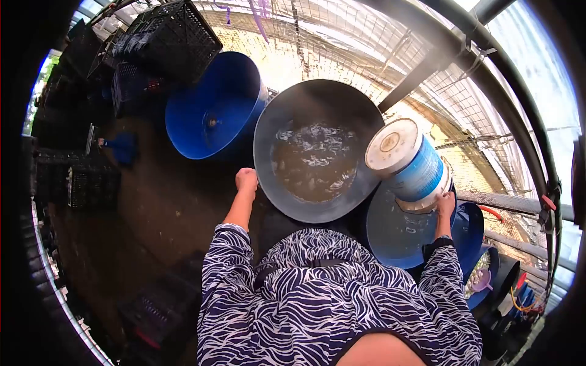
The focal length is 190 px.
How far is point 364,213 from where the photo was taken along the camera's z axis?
73.7 centimetres

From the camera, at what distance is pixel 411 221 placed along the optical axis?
872 mm

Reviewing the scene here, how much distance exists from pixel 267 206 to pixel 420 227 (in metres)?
0.82

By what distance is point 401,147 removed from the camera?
503 mm

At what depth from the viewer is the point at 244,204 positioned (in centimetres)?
42.8

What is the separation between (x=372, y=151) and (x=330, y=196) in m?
0.52

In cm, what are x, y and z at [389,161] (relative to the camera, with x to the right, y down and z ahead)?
(26.5, -6.4, 52.4)

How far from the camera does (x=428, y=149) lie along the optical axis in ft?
1.60

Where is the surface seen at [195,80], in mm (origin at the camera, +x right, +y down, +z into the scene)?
(-543, -517, 737)

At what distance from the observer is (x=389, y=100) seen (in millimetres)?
625

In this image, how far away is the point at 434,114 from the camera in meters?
1.60

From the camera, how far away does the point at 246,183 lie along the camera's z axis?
47.7cm

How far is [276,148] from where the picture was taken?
108.4cm

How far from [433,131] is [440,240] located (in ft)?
5.92

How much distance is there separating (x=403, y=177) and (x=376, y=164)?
0.10 metres

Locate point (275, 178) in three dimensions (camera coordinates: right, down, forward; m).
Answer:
(-0.156, -0.019, 1.099)
